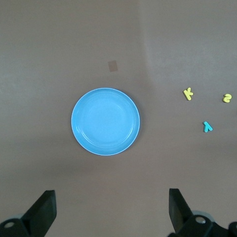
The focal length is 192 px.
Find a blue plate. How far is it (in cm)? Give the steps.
Pixel: (106, 121)
Edge pixels: (71, 121), (139, 121)
Span in pixels = 139 - 71 = 68 px
True span ≈ 19.8 cm
Depth = focal length × true span / span in pixels = 192 × 19.8 / 68 = 55.9 cm
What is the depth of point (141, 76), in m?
0.56
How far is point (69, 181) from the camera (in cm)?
59.5
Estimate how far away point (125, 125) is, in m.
0.57
